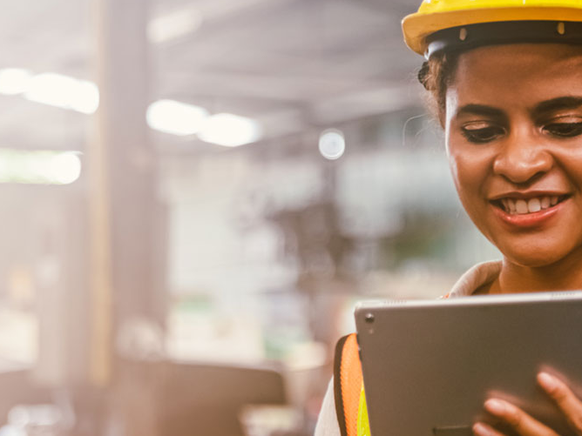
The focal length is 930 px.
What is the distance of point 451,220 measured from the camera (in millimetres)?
15422

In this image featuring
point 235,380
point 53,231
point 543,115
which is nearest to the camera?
point 543,115

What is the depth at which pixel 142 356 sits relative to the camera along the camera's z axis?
25.9 ft

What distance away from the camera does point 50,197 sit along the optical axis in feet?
41.9

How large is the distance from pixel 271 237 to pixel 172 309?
2.36 metres

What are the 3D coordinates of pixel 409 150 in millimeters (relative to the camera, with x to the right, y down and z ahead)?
(2036, -1157, 15895)

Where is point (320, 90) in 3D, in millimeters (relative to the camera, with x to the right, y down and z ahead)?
(495, -2167, 15611)

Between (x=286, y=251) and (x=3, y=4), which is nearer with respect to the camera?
(x=3, y=4)

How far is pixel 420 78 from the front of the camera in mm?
1483

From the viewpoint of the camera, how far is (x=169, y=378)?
361 inches

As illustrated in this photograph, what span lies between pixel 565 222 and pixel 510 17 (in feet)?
0.93

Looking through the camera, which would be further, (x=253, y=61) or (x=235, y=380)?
(x=253, y=61)

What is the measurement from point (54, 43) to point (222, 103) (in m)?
4.01

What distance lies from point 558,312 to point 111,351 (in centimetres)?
686

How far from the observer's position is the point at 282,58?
13900mm

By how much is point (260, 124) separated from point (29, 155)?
4.52 meters

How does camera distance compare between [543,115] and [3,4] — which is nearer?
[543,115]

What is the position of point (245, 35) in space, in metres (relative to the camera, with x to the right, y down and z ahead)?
(-0.63, -2.52, 12.69)

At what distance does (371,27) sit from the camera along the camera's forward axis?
13019 mm

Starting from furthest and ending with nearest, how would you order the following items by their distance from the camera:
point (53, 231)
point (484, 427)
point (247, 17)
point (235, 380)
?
point (247, 17), point (235, 380), point (53, 231), point (484, 427)

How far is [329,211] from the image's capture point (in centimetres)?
1450

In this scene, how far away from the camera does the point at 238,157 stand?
17850 millimetres

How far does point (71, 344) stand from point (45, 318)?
0.29 m
